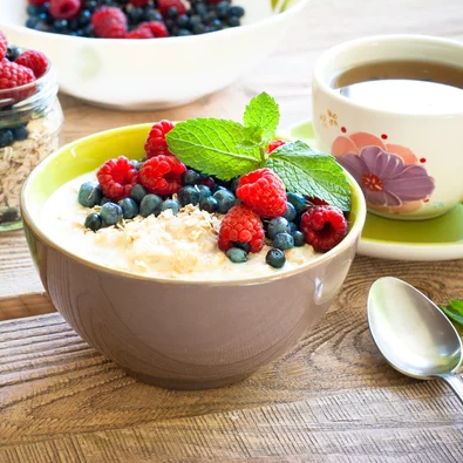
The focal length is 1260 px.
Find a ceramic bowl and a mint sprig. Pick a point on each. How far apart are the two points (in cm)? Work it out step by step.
Ceramic bowl: pixel (176, 307), depth ≈ 49.6 cm
Mint sprig: pixel (251, 154), depth ≈ 56.4 cm
Offset in the image plane ≈ 7.3 cm
Depth offset = 56.4 - 49.6 = 6.8 cm
Distance = sqrt(offset in the image plane^2 + depth offset^2) = sqrt(7.3^2 + 6.8^2) = 10.0 cm
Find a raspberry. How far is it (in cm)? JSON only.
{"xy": [263, 192], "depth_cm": 52.4}
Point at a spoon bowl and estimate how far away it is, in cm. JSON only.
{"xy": [412, 331], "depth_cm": 56.7}
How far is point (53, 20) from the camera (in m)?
0.80
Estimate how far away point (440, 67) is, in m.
0.66
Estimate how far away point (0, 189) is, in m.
0.66
